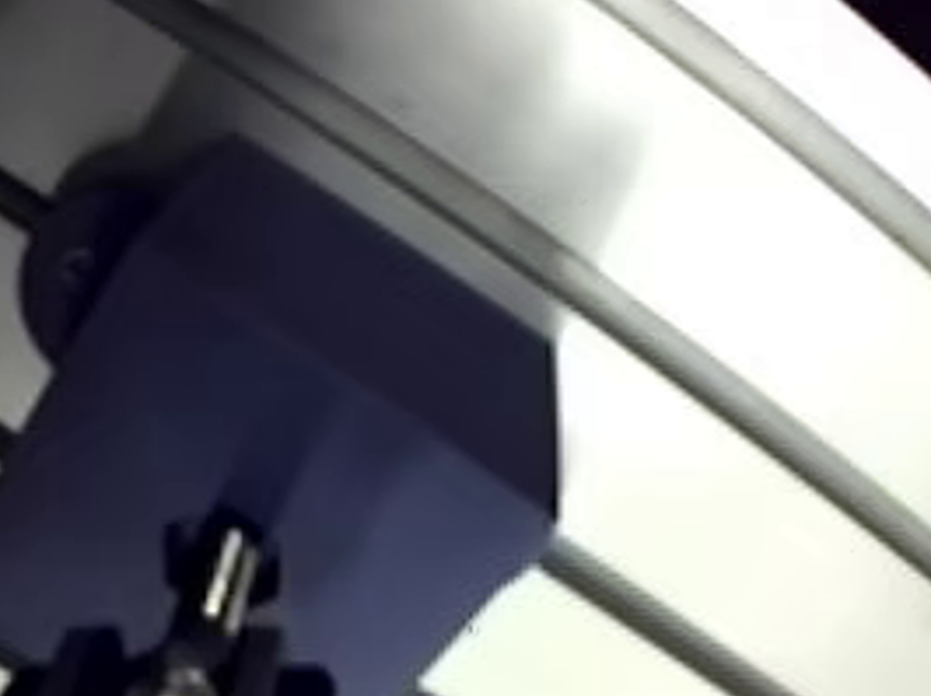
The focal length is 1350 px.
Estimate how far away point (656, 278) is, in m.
0.248
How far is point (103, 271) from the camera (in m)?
0.246
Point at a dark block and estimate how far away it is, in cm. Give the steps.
Position in the image: (302, 389)
Edges: (64, 361), (492, 593)
Apparent size = sqrt((492 - 64)**2 + (593 - 361)**2) = 487 px
Actual size ~ 7.3 cm
Depth = focal length * actual size / apparent size = 1350 * 7.3 / 487 = 20.2 cm
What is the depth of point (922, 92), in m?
0.225
